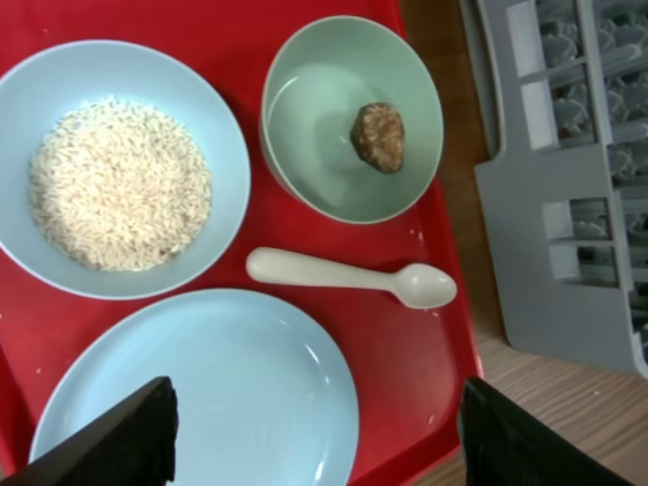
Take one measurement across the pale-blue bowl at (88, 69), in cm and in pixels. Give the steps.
True size ~ 11.9 cm
Edges: (108, 41), (108, 299)
Size in the image = 299 - 41 = 258 px
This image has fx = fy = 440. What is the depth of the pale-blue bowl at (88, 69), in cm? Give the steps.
Depth = focal length * true size / size in the image = 440 * 11.9 / 258 = 20.3 cm
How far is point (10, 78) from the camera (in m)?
0.180
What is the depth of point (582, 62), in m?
0.261
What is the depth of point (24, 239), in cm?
19.8
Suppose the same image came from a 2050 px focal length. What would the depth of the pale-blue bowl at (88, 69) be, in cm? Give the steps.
Depth = focal length * true size / size in the image = 2050 * 11.9 / 258 = 94.6 cm
